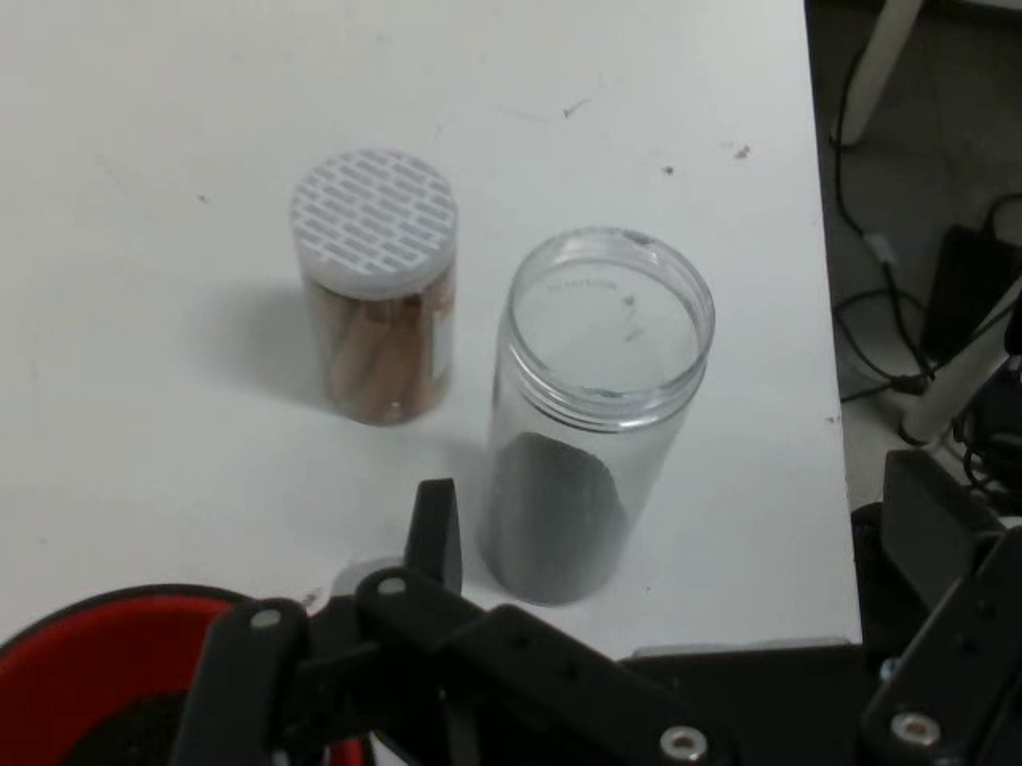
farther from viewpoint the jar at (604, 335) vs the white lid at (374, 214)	white lid
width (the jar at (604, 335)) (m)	0.059
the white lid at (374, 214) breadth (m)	0.061
